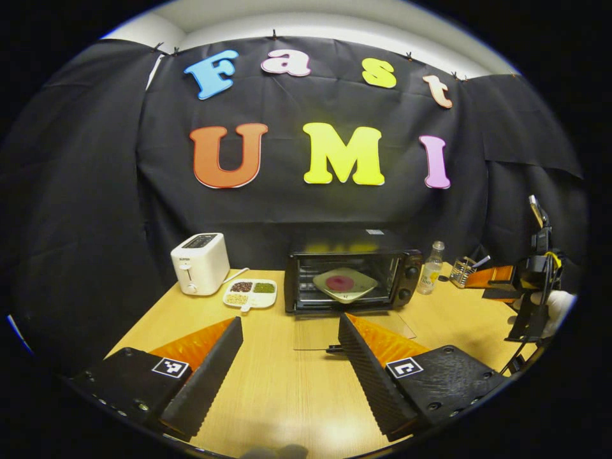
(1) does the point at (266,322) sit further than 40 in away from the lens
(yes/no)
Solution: No
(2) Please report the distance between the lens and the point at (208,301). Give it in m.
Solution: Estimated at 0.497 m.
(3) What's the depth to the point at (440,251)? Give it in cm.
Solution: Its depth is about 50.6 cm.
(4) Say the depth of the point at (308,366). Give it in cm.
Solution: Depth: 30.6 cm.
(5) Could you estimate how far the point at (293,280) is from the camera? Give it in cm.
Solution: Around 44.2 cm.
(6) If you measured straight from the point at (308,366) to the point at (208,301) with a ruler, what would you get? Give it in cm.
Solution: Just about 34.8 cm.
